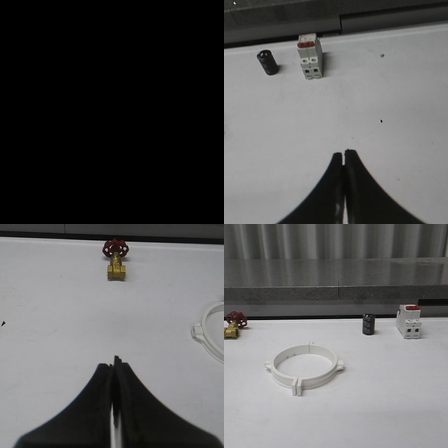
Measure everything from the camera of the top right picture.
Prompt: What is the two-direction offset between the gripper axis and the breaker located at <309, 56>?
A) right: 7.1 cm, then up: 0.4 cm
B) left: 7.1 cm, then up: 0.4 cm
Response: B) left: 7.1 cm, then up: 0.4 cm

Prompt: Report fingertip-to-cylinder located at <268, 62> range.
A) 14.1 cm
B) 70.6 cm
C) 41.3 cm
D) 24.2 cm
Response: C) 41.3 cm

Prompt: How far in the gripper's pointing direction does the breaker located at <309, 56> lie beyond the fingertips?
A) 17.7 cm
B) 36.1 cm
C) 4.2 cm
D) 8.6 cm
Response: B) 36.1 cm

